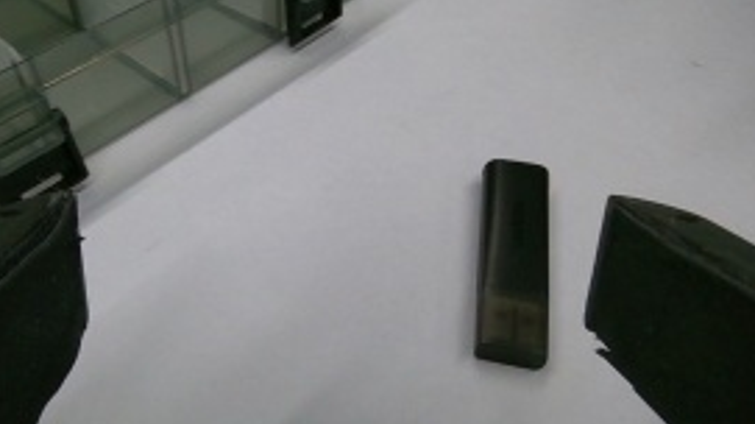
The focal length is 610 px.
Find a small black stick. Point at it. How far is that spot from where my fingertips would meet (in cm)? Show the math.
Where the fingertips would meet: at (347, 263), depth ≈ 11.4 cm
Small black stick: at (516, 266), depth ≈ 15.1 cm
Forward = object depth - fingertip depth = 15.1 - 11.4 = 3.7 cm
Right of the fingertips ≈ 4.6 cm
Down from the fingertips ≈ 0.3 cm
Total distance = √(forward² + right² + down²) = √(3.7² + 4.6² + 0.3²) = 5.9 cm
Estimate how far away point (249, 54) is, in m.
0.222
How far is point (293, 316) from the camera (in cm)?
15.3
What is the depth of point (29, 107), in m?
0.158
